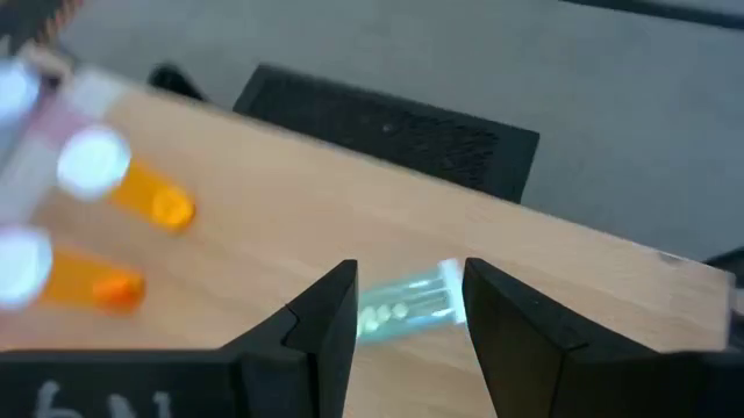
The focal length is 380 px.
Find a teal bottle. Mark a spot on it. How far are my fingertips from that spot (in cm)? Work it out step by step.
Where the fingertips would meet: pixel (412, 274), depth ≈ 10.9 cm
Teal bottle: pixel (407, 304), depth ≈ 17.3 cm
Forward = object depth - fingertip depth = 17.3 - 10.9 = 6.4 cm
Right of the fingertips ≈ 0.4 cm
Down from the fingertips ≈ 2.5 cm
Straight-line distance = √(forward² + right² + down²) = √(6.4² + 0.4² + 2.5²) = 6.9 cm
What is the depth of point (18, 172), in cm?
23.6
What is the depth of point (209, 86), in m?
1.53
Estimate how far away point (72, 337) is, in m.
0.19
